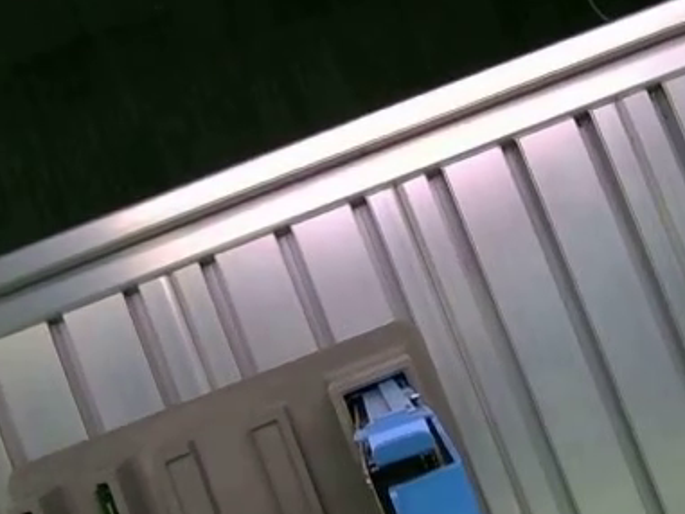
how far the surface at (317, 69) from the surface at (453, 317)
Give it in inches. Return JSON.
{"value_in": 34.1}
How far apart, point to point, are the surface at (651, 408) and the surface at (220, 466)? Give it in inches. Return JSON.
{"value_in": 8.3}
nearer the camera? the surface at (42, 230) or the surface at (220, 466)
Return JSON.
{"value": "surface at (220, 466)"}
